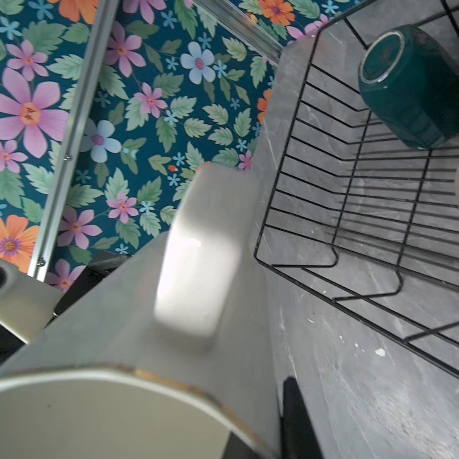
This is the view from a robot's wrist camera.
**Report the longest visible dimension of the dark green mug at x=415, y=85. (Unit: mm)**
about 127 millimetres

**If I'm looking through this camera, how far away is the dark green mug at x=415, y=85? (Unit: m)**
about 0.255 metres

